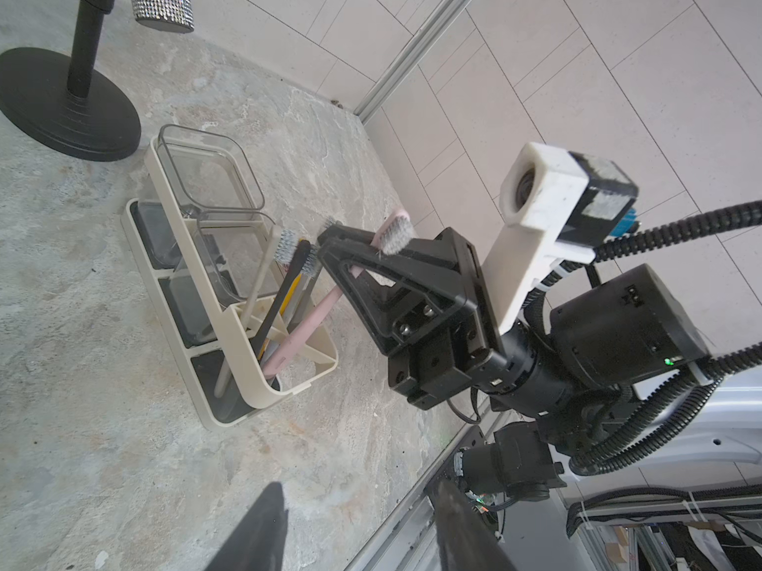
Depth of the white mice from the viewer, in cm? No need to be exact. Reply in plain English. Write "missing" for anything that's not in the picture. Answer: missing
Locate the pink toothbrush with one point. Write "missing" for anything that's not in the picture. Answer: (307,326)
